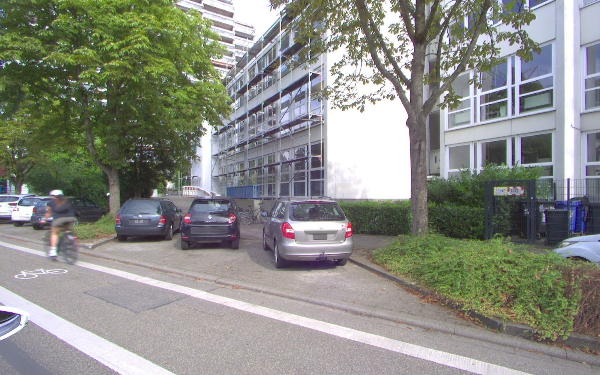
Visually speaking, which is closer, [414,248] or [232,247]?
[414,248]

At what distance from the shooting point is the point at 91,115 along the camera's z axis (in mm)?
13573

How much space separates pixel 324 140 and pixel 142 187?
12968 mm

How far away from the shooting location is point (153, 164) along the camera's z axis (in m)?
20.0

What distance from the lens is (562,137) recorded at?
12.9 meters

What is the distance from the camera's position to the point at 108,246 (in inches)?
366

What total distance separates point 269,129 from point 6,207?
1552 cm

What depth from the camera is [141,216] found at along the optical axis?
9731 millimetres

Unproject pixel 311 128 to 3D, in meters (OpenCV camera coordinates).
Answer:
(0.62, -3.37, 16.59)

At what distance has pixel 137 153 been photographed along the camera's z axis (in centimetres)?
1982

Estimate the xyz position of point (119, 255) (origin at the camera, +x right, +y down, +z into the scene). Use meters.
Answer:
(-4.65, 1.53, 7.90)

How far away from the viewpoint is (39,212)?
13.5 meters

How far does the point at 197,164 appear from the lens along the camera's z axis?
32797mm

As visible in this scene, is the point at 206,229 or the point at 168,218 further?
the point at 168,218

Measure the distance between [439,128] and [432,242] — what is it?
17.3m

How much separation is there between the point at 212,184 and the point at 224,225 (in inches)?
901

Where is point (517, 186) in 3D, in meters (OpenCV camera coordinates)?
(7.91, -0.24, 11.19)

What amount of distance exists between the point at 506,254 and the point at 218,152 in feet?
95.6

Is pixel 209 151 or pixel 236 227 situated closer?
pixel 236 227

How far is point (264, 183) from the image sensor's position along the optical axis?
22.0 metres

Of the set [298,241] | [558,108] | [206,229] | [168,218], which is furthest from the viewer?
[558,108]

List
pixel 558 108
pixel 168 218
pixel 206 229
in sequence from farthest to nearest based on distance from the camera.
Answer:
pixel 558 108, pixel 168 218, pixel 206 229

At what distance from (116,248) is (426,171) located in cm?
878
